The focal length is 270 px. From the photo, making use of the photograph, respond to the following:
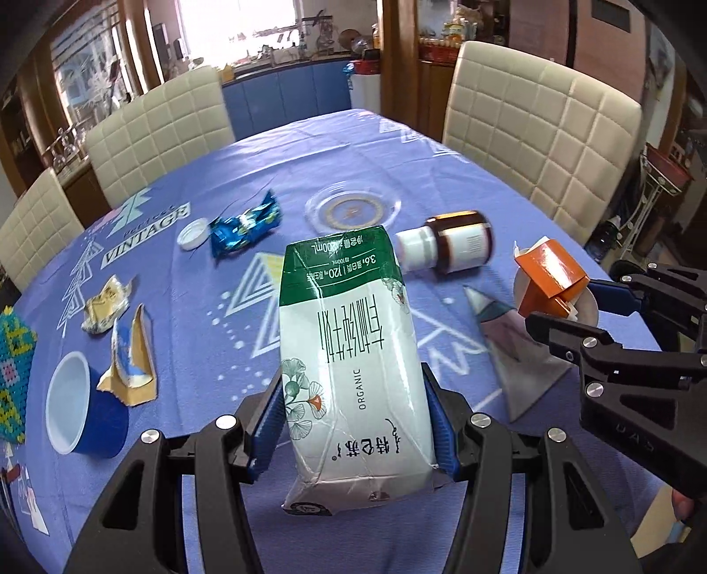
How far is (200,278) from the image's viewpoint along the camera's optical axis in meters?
0.227

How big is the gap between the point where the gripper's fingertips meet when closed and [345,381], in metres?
0.034

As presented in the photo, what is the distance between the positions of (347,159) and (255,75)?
9.038 feet

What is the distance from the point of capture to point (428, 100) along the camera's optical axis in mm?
1324

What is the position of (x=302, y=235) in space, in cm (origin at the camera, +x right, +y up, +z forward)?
(-4.8, 6.1, 24.8)

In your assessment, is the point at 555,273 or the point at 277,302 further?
the point at 277,302

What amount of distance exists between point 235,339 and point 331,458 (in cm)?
13.3

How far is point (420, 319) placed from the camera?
0.187m

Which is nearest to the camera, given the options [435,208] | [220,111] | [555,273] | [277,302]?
[555,273]

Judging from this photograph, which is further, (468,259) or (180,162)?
(180,162)

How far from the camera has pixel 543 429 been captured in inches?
5.13

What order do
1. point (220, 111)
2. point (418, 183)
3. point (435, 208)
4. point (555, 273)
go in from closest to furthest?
point (555, 273)
point (435, 208)
point (418, 183)
point (220, 111)

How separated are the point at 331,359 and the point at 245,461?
1.98 inches

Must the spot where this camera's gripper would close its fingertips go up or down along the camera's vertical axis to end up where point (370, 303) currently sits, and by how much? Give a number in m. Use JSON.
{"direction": "up", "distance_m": 0.034}

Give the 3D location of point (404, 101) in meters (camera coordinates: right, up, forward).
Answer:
(0.351, 1.367, 1.482)

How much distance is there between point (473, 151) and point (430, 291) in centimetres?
46.4

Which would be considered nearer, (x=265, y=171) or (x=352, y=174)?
(x=352, y=174)

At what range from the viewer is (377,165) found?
318 mm

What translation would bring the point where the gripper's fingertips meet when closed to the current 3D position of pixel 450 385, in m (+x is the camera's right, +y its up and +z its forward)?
(0.061, -0.019, 0.027)

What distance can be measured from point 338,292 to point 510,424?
0.441ft

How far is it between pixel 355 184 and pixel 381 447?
0.907ft

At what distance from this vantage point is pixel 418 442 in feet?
0.267

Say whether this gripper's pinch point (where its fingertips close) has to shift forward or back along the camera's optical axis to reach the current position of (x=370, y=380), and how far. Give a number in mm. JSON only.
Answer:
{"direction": "back", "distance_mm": 36}

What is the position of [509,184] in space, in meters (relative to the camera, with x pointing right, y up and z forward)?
(0.312, 0.233, 0.444)

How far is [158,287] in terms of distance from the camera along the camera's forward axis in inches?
8.92

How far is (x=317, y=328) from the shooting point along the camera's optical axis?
0.109 meters

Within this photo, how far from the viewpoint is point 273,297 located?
208mm
